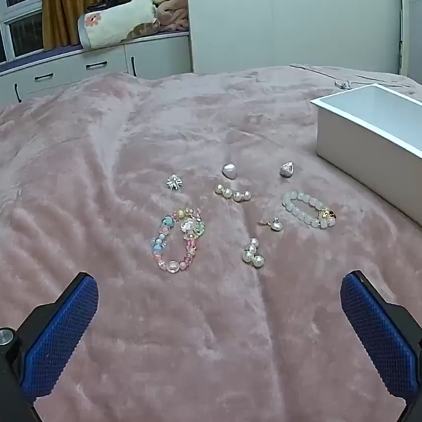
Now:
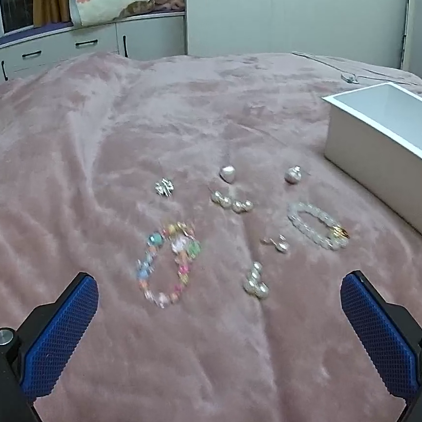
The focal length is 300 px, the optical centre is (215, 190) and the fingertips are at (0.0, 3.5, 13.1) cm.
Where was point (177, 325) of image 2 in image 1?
[185, 288]
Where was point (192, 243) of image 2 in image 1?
[198, 224]
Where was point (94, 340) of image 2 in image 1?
[114, 302]
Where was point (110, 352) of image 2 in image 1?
[128, 311]
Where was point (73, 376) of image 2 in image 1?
[94, 334]
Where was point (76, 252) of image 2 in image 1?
[100, 235]
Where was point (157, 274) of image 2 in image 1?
[169, 248]
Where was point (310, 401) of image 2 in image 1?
[302, 353]
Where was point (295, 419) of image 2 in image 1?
[288, 368]
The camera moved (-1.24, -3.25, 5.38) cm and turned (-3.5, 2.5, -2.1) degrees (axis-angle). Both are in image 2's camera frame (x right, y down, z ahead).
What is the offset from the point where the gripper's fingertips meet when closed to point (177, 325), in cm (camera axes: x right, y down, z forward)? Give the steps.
Match in image 1: (185, 288)
Lens distortion: too large to triangulate
Depth ≈ 21.6 cm
Right of the camera ≈ -3.0 cm
Down from the camera ≈ 10.5 cm
From the fingertips = (right, down, depth) - fingertips = (-3.0, 10.5, 21.6) - (0.0, 3.5, 13.1) = (-3.0, 7.0, 8.5) cm
Between the fingers? no
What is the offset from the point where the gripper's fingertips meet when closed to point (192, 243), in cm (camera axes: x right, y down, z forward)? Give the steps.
Match in image 1: (198, 224)
Lens distortion: small
With the camera's turn undone = (198, 224) rotated by (3.5, -2.5, 2.1) degrees = (184, 205)
Disparity in y = 205 - 243 = -38 px
Pixels from centre = 205 - 190 = 15 px
Depth = (focal length × move down - pixels from centre × move ahead) / disparity = (300 × (-3.25) - 15 × 5.38) / (-38) = (-975 - 80.7) / (-38) = -1055.7 / (-38) = 27.8 cm
Right of the camera = (x - centre x) × depth / focal length = (192 - 215) × 27.8 / 300 = -2.1 cm
Down from the camera = (y - centre y) × depth / focal length = (243 - 190) × 27.8 / 300 = 4.9 cm
From the fingertips = (right, down, depth) - fingertips = (-2.1, 4.9, 27.8) - (0.0, 3.5, 13.1) = (-2.1, 1.4, 14.7) cm
Between the fingers? no
